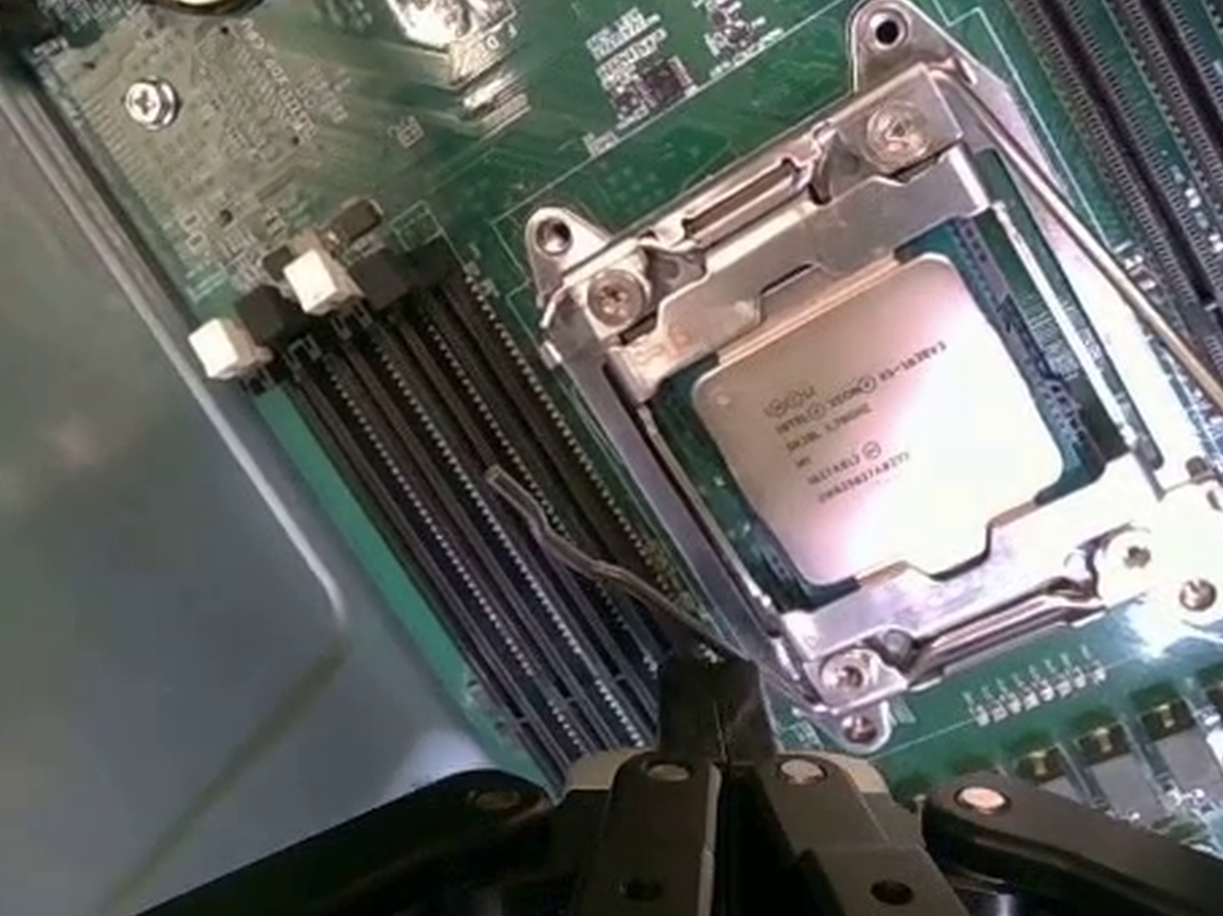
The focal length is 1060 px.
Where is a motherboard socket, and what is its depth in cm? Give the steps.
Pixel: (901, 397)
Endpoints: (741, 165), (1037, 632)
Apparent span = √((1037 - 741)² + (632 - 165)²) = 553 px
True span ≈ 8.2 cm
Distance = focal length × true span / apparent span = 1060 × 8.2 / 553 = 15.7 cm
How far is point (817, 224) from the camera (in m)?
0.147
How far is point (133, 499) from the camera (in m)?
0.155
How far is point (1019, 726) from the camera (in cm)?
16.9
